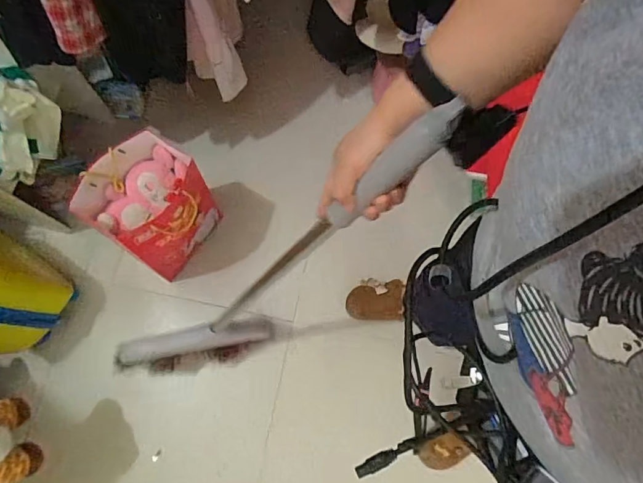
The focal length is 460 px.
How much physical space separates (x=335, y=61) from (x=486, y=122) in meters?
1.08

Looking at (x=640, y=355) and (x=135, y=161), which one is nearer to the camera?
(x=640, y=355)

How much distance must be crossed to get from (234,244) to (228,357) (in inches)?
14.12

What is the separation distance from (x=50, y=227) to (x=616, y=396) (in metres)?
1.47

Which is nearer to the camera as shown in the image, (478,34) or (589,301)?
(589,301)

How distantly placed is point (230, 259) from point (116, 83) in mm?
693

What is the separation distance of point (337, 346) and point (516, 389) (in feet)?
3.22

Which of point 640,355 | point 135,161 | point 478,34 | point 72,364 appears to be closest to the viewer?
point 640,355

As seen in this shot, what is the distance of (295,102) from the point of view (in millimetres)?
1457

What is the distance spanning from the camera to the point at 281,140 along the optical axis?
1495 millimetres

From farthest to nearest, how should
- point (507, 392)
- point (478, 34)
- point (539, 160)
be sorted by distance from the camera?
point (478, 34), point (507, 392), point (539, 160)

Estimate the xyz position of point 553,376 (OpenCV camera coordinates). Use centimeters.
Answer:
(11.8, 6.9, 23.2)

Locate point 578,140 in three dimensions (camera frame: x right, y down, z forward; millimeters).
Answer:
(111, -44, 197)

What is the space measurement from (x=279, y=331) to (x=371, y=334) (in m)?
0.26

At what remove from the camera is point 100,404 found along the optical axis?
1228 mm

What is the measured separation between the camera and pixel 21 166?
40.01 inches

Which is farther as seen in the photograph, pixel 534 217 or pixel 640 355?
pixel 534 217

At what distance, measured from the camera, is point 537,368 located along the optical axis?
245 millimetres

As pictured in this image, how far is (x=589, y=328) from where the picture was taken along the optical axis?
19.6cm

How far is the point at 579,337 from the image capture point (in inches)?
7.88

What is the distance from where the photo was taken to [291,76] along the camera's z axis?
1407 mm

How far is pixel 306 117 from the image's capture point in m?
1.48

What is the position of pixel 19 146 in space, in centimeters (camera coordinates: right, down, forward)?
(-66.7, -20.9, 100.6)
